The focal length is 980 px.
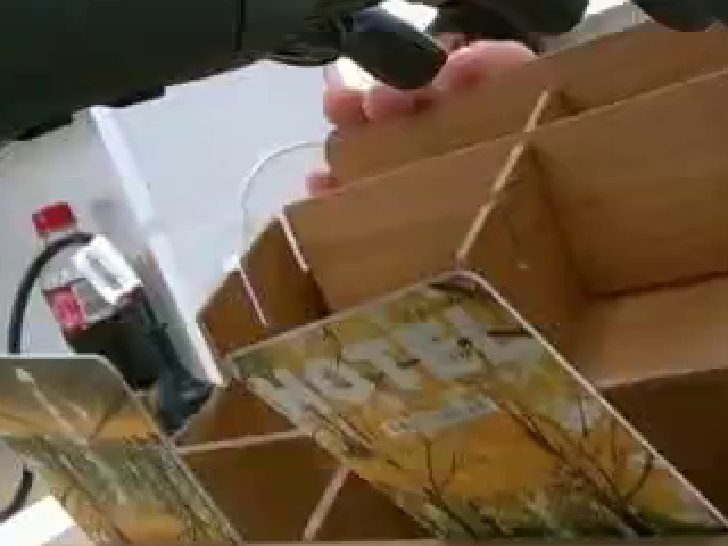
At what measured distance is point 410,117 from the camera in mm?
317

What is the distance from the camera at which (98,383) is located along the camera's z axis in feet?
0.592

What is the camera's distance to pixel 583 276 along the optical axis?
26.9 centimetres

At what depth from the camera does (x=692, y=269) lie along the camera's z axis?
24.9 centimetres

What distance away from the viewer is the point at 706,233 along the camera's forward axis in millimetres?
243
